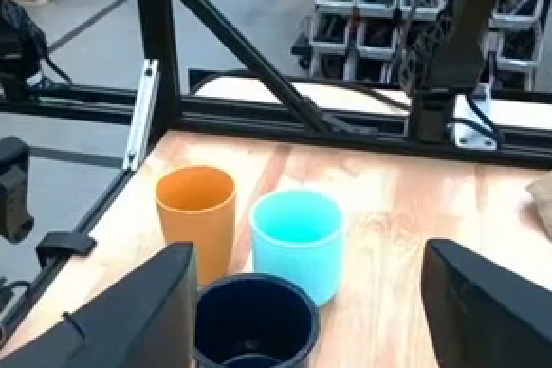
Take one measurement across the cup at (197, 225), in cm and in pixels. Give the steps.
True size ~ 6.4 cm
Opposite edges: (162, 225), (232, 225)
Size in the image = 232 - 162 = 70 px
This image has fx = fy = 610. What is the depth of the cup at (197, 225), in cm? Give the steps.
Depth = focal length * true size / size in the image = 610 * 6.4 / 70 = 55.8 cm
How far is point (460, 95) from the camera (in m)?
0.820
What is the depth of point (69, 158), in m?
2.461
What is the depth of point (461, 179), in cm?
74.8
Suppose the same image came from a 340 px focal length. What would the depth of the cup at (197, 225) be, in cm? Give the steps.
Depth = focal length * true size / size in the image = 340 * 6.4 / 70 = 31.1 cm
